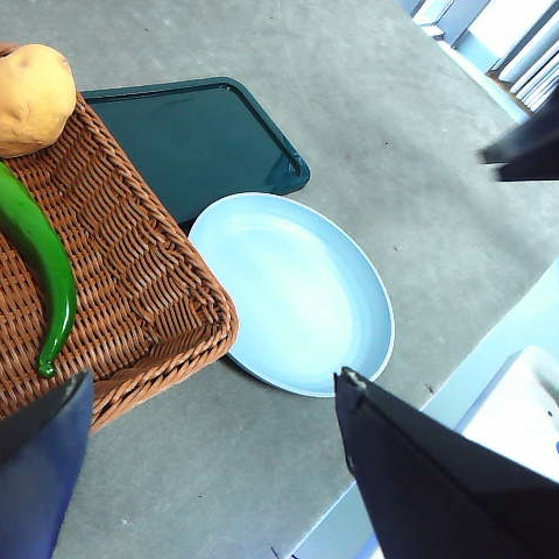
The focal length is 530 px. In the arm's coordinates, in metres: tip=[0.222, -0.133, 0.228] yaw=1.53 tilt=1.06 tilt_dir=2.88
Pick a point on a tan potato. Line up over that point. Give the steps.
Tan potato: at (19, 100)
Where the gripper would land: (75, 557)
Offset right in the image: about -0.092 m
Offset up in the image: about 0.256 m
Image right, in the arm's axes = (cos(yaw), sin(yaw)) = (cos(1.53), sin(1.53)) = (0.041, 0.999)
Image up, in the arm's axes = (-sin(yaw), cos(yaw)) = (-0.999, 0.041)
Move = offset right * image right + offset up * image up = -0.092 * (0.041, 0.999) + 0.256 * (-0.999, 0.041) = (-0.260, -0.081) m
Target = tip + move = (0.222, -0.133) + (-0.260, -0.081) = (-0.038, -0.214) m
Distance to move = sqrt((-0.260)^2 + (-0.081)^2) = 0.272 m
Lined up before the move (within 0.02 m)? 0.272 >= 0.02, so no
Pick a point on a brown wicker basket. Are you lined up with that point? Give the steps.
Brown wicker basket: at (149, 305)
Where the gripper would land: (75, 557)
Offset right in the image: about 0.023 m
Offset up in the image: about 0.160 m
Image right, in the arm's axes = (cos(yaw), sin(yaw)) = (cos(1.53), sin(1.53)) = (0.041, 0.999)
Image up, in the arm's axes = (-sin(yaw), cos(yaw)) = (-0.999, 0.041)
Move = offset right * image right + offset up * image up = 0.023 * (0.041, 0.999) + 0.160 * (-0.999, 0.041) = (-0.159, 0.030) m
Target = tip + move = (0.222, -0.133) + (-0.159, 0.030) = (0.063, -0.103) m
Distance to move = sqrt((-0.159)^2 + 0.030^2) = 0.162 m
Lined up (within 0.02 m)? 0.162 >= 0.02, so no
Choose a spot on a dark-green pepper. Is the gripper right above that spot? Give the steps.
Dark-green pepper: at (26, 248)
Where the gripper would land: (75, 557)
Offset right in the image: about -0.066 m
Offset up in the image: about 0.173 m
Image right, in the arm's axes = (cos(yaw), sin(yaw)) = (cos(1.53), sin(1.53)) = (0.041, 0.999)
Image up, in the arm's axes = (-sin(yaw), cos(yaw)) = (-0.999, 0.041)
Move = offset right * image right + offset up * image up = -0.066 * (0.041, 0.999) + 0.173 * (-0.999, 0.041) = (-0.176, -0.059) m
Target = tip + move = (0.222, -0.133) + (-0.176, -0.059) = (0.046, -0.192) m
Distance to move = sqrt((-0.176)^2 + (-0.059)^2) = 0.186 m
Lined up (within 0.02 m)? 0.186 >= 0.02, so no
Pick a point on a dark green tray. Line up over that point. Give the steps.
Dark green tray: at (195, 139)
Where the gripper would land: (75, 557)
Offset right in the image: about 0.058 m
Offset up in the image: about 0.376 m
Image right, in the arm's axes = (cos(yaw), sin(yaw)) = (cos(1.53), sin(1.53)) = (0.041, 0.999)
Image up, in the arm's axes = (-sin(yaw), cos(yaw)) = (-0.999, 0.041)
Move = offset right * image right + offset up * image up = 0.058 * (0.041, 0.999) + 0.376 * (-0.999, 0.041) = (-0.373, 0.073) m
Target = tip + move = (0.222, -0.133) + (-0.373, 0.073) = (-0.151, -0.060) m
Distance to move = sqrt((-0.373)^2 + 0.073^2) = 0.380 m
Lined up before the move (within 0.02 m)? 0.380 >= 0.02, so no
